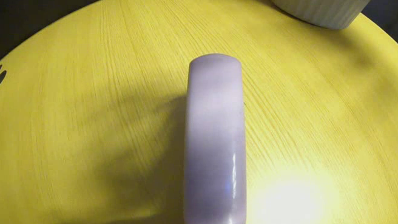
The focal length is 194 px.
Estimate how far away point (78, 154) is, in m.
0.161
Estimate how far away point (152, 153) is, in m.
0.169
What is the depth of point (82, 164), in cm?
15.9
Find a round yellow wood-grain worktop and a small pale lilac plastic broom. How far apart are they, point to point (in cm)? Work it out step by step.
Round yellow wood-grain worktop: at (79, 118), depth: about 17.2 cm
Small pale lilac plastic broom: at (214, 161), depth: about 10.7 cm
Gap across the image: about 14.9 cm
Depth gap = 17.2 - 10.7 = 6.5 cm
Straight-line distance = sqrt(gap across the image^2 + depth gap^2) = sqrt(14.9^2 + 6.5^2) = 16.3 cm
